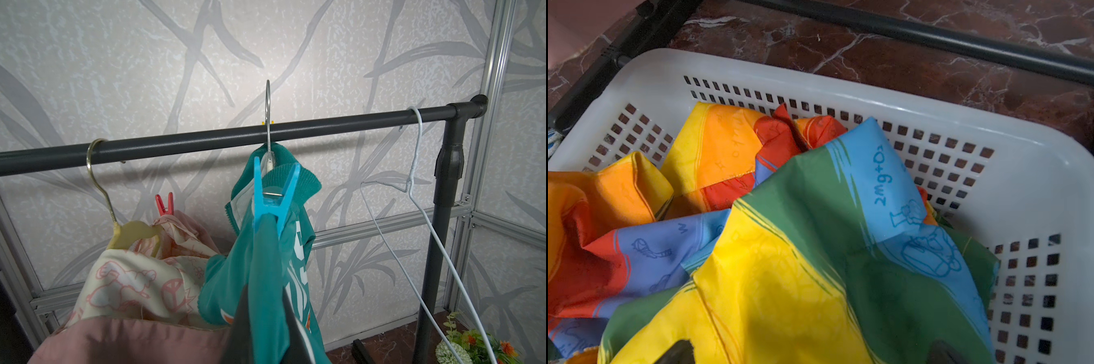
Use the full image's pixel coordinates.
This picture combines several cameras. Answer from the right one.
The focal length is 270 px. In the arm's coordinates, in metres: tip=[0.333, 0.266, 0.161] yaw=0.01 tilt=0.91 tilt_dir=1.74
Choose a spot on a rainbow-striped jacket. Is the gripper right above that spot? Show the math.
Rainbow-striped jacket: pixel (765, 288)
Going straight down, the gripper lands at: (815, 349)
Error right in the picture ~ -0.021 m
Error up in the picture ~ 0.021 m
Picture right, in the arm's axes = (cos(yaw), sin(yaw)) = (cos(0.01), sin(0.01)) = (1.000, 0.010)
Picture up, in the arm's axes = (-sin(yaw), cos(yaw)) = (-0.010, 1.000)
Move = error right * picture right + error up * picture up = -0.021 * (1.000, 0.010) + 0.021 * (-0.010, 1.000) = (-0.021, 0.021) m
New position = tip + move = (0.333, 0.266) + (-0.021, 0.021) = (0.312, 0.287) m
Distance to move = sqrt((-0.021)**2 + 0.021**2) = 0.030 m
Lined up (within 0.02 m)? 0.030 >= 0.02, so no
